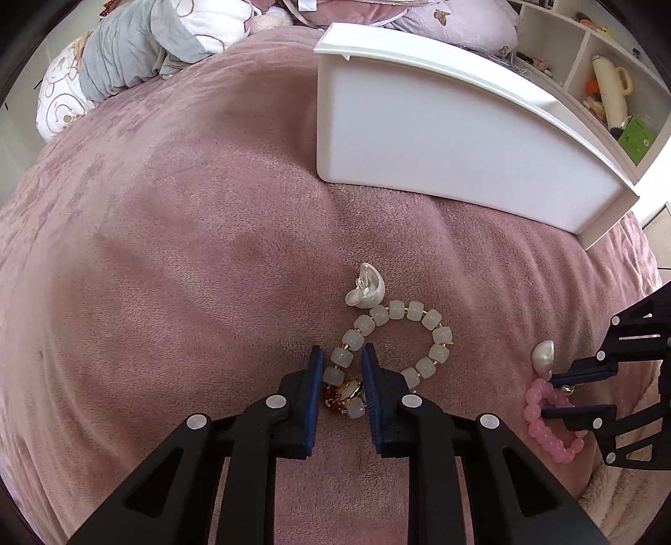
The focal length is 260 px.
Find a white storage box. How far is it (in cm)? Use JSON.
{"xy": [461, 134], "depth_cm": 11.9}
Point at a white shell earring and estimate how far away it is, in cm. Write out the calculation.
Pixel: (369, 289)
Edges: (359, 308), (377, 270)
Size in pixels = √((377 − 359)² + (308 − 270)²) = 42 px
Physical size ≈ 2.3 cm
Depth = focal length × physical size / size in pixels = 260 × 2.3 / 42 = 14.2 cm
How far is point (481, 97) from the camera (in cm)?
9.1
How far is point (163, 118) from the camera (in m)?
0.173
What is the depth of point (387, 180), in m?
0.164
